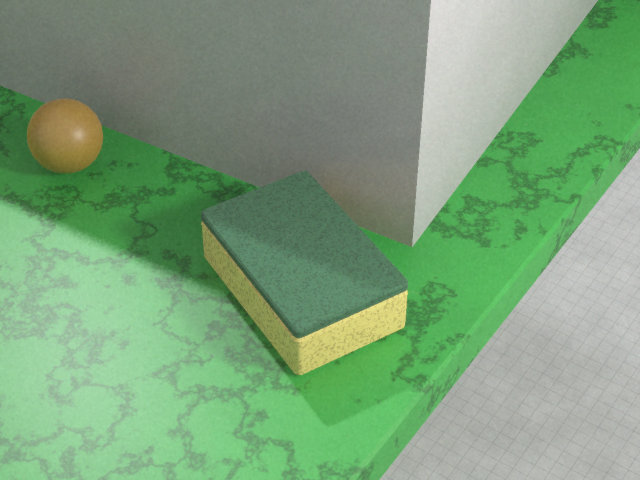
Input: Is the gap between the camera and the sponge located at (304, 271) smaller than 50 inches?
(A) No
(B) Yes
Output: B
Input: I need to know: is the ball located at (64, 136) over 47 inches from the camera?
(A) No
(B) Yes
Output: A
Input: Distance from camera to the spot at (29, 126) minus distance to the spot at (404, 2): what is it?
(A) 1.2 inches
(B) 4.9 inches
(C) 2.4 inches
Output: B
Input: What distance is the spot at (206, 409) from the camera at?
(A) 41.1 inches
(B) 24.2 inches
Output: B
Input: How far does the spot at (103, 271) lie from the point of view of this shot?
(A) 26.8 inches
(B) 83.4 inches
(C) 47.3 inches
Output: A
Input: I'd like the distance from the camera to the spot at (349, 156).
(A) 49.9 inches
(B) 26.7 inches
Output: B
